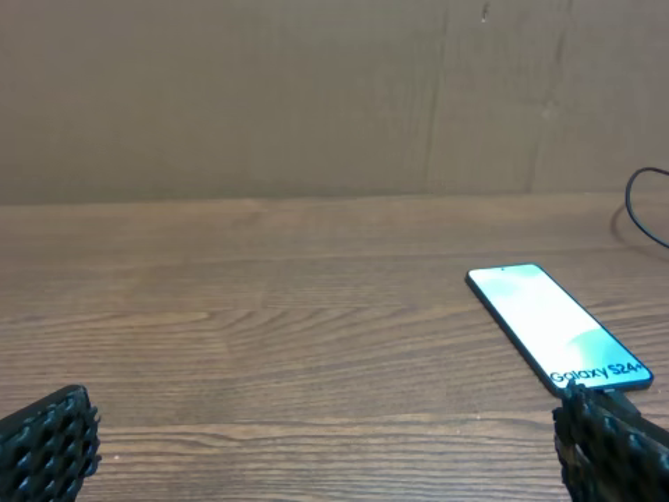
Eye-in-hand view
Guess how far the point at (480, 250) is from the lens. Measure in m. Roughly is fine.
around 0.50 m
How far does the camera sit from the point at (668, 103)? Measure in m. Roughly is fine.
around 0.60 m
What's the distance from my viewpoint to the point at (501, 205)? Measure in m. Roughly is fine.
around 0.60 m
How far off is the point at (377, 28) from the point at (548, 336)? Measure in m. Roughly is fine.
around 0.39 m
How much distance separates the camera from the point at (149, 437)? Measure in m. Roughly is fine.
around 0.28 m
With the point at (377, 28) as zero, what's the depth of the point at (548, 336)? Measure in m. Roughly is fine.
around -0.17 m
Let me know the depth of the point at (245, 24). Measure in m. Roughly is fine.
around 0.52 m
